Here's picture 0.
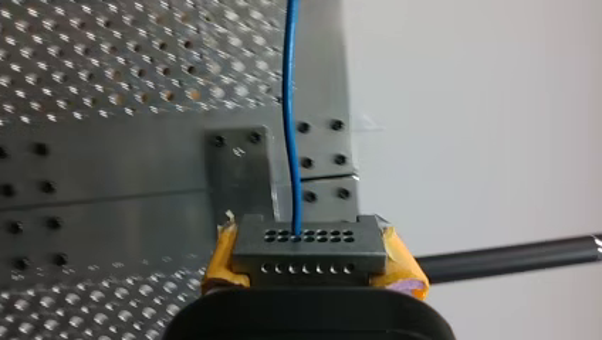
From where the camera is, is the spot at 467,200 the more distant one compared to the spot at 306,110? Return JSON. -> {"value": true}
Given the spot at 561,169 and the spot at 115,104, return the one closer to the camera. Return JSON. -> {"value": "spot at 115,104"}
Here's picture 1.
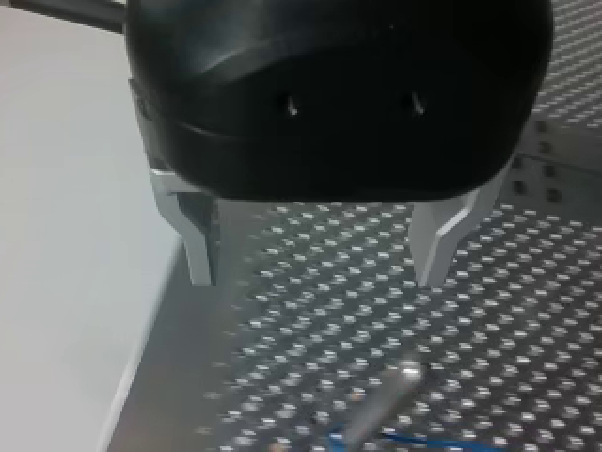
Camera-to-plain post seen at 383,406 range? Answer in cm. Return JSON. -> {"value_cm": 20}
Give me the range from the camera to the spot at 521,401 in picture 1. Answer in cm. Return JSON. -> {"value_cm": 37}
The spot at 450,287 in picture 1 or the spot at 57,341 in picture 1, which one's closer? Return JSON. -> {"value": "spot at 57,341 in picture 1"}
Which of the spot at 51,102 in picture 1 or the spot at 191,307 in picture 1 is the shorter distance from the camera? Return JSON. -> {"value": "spot at 191,307 in picture 1"}
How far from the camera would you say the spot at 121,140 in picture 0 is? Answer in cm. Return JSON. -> {"value_cm": 35}
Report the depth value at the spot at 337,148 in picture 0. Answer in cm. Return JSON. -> {"value_cm": 37}
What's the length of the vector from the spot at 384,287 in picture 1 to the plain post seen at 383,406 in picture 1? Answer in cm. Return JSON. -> {"value_cm": 20}
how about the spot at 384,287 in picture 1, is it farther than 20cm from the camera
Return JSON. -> {"value": true}
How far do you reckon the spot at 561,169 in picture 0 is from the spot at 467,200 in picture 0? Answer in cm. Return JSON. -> {"value_cm": 10}
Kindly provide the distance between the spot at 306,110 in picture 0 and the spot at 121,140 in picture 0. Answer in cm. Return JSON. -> {"value_cm": 15}
